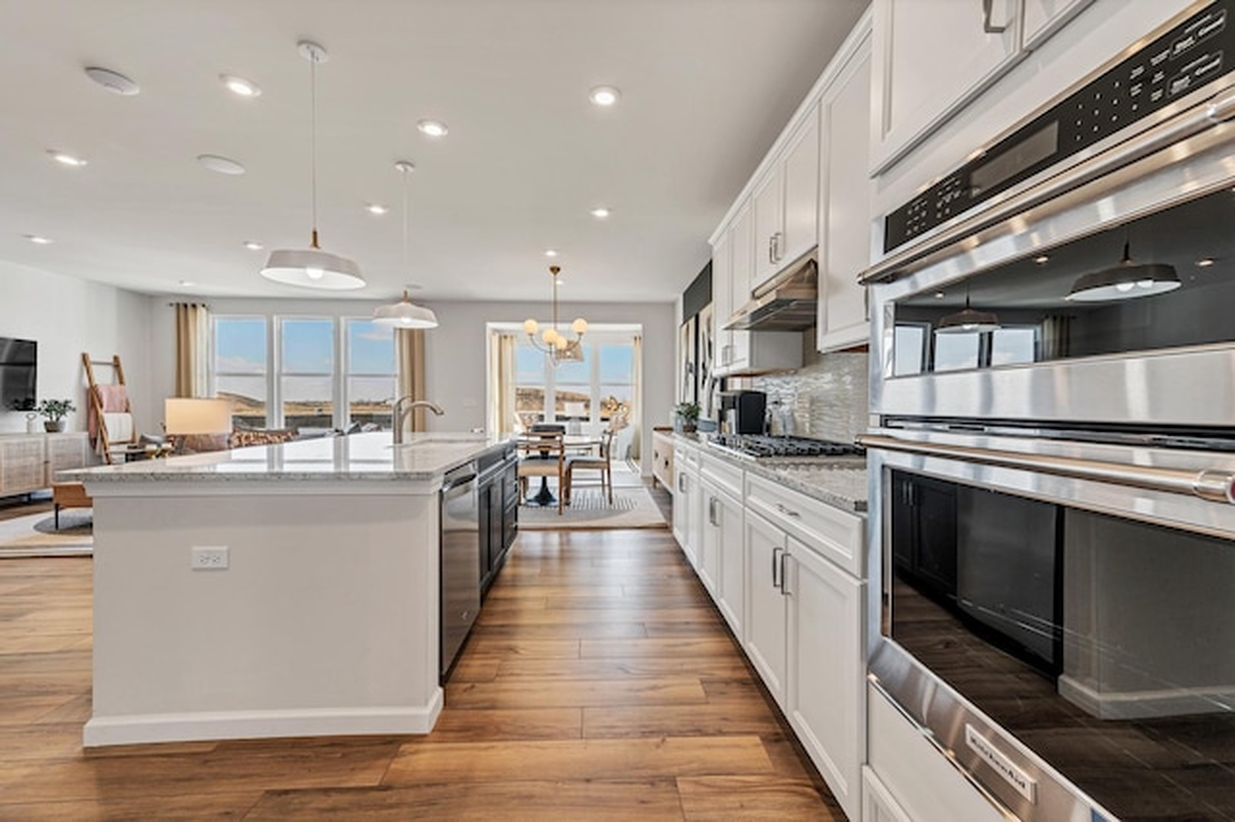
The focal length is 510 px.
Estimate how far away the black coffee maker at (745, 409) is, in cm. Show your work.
Edge pixels: (718, 412), (767, 412)
True span ≈ 32.4 cm
Span in pixels = 767 - 718 = 49 px
Distance = focal length * true span / span in pixels = 510 * 32.4 / 49 = 337.2 cm
